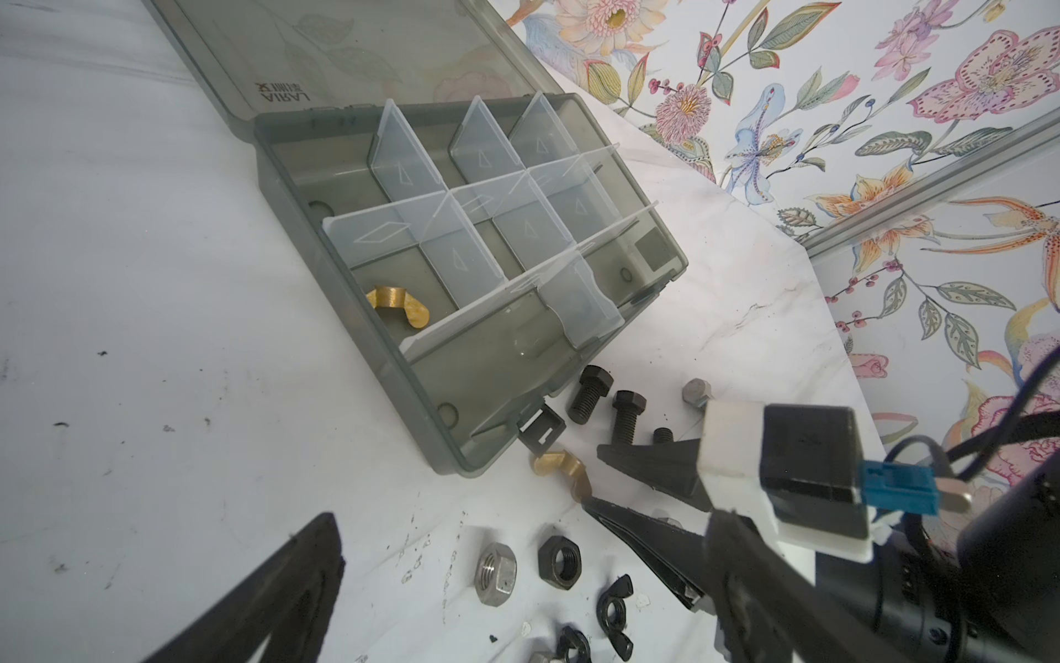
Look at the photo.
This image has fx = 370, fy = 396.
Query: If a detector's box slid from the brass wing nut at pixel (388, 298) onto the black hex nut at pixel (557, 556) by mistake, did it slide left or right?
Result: Right.
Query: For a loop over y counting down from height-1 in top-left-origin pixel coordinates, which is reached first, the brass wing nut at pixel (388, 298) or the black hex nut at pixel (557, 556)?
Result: The black hex nut.
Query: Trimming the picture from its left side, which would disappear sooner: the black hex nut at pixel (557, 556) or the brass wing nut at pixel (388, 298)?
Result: The brass wing nut.
